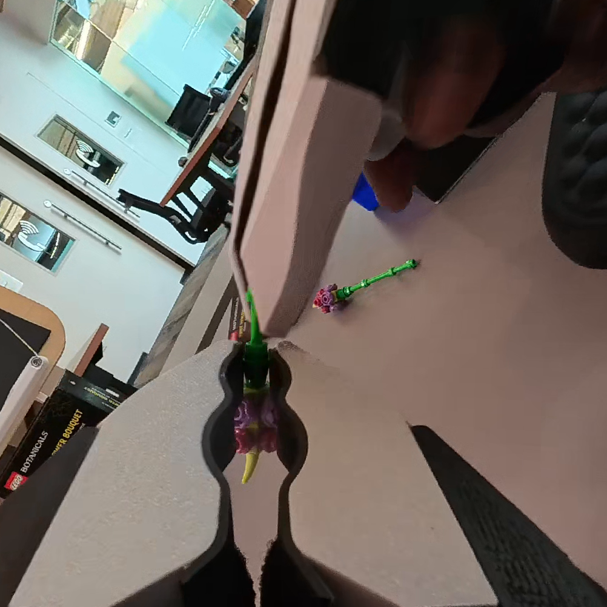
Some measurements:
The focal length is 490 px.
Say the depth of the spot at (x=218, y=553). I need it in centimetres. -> ~6.5 cm.
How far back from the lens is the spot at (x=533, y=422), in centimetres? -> ~18.2 cm.
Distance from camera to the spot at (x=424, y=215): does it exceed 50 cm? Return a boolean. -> False
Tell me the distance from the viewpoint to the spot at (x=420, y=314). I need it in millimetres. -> ~283 mm.
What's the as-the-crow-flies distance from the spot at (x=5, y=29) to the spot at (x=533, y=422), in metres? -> ~6.581 m.
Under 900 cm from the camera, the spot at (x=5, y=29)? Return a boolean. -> True
